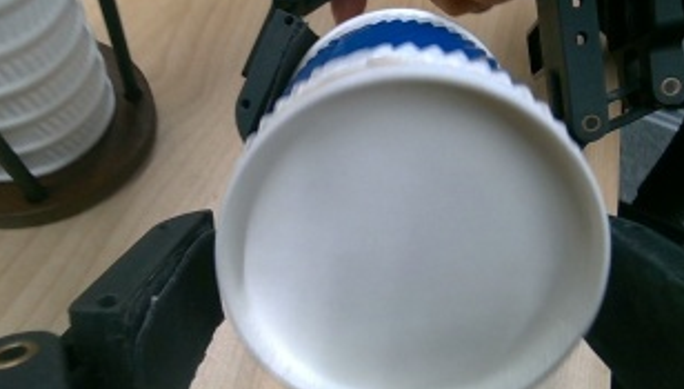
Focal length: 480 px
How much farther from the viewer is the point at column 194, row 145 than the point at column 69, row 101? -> 4.5 centimetres.
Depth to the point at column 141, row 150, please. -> 21.7 centimetres.
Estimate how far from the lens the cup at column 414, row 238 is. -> 6.6 centimetres.
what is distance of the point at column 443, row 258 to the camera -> 6.7 centimetres.
